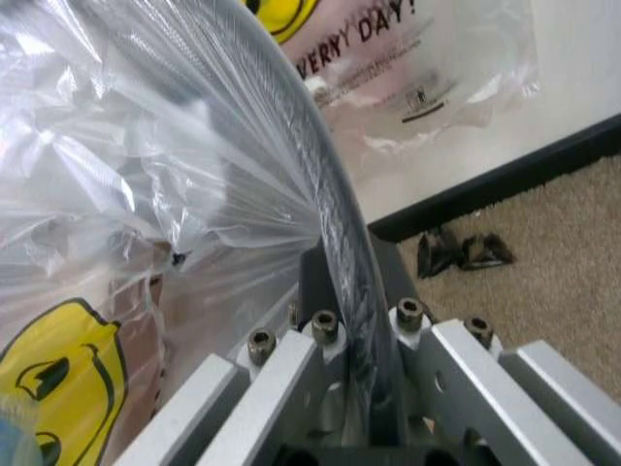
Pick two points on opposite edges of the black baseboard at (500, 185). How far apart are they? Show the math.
True size ~ 4.2 cm
Edge pixels: (494, 169), (506, 197)
Size in the image = sqrt((506 - 494)**2 + (197 - 169)**2) = 30 px
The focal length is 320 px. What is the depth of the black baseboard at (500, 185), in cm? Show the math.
Depth = focal length * true size / size in the image = 320 * 4.2 / 30 = 44.8 cm
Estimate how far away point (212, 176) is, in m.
0.152
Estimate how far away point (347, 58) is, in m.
0.284
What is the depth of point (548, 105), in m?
0.365
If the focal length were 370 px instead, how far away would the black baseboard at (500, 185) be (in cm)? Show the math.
Depth = focal length * true size / size in the image = 370 * 4.2 / 30 = 51.8 cm
